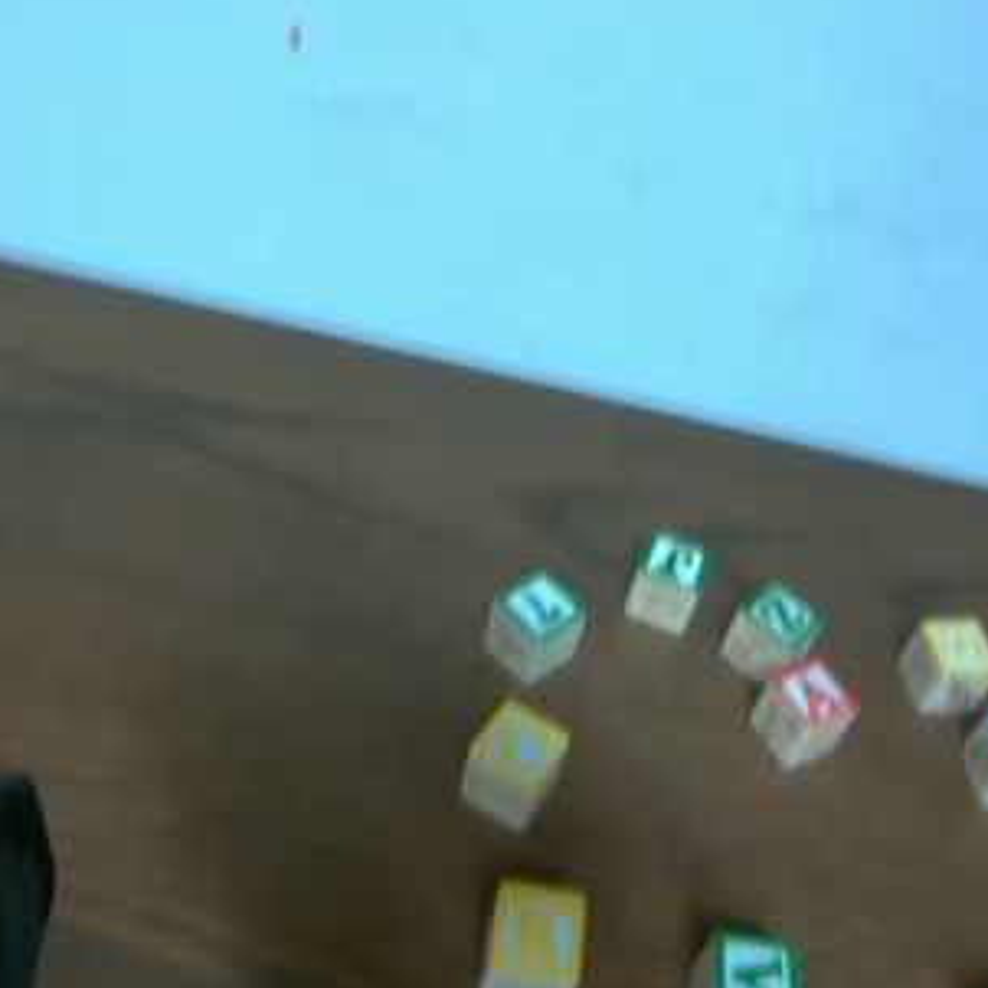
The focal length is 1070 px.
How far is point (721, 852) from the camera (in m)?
0.422
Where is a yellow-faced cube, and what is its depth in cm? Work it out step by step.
Position in the image: (521, 747)
Edge pixels: (487, 815), (537, 716)
Span in pixels = sqrt((537 - 487)^2 + (815 - 716)^2) = 111 px
True span ≈ 4.3 cm
Distance = focal length * true span / span in pixels = 1070 * 4.3 / 111 = 41.5 cm
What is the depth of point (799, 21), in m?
0.478
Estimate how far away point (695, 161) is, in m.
0.526
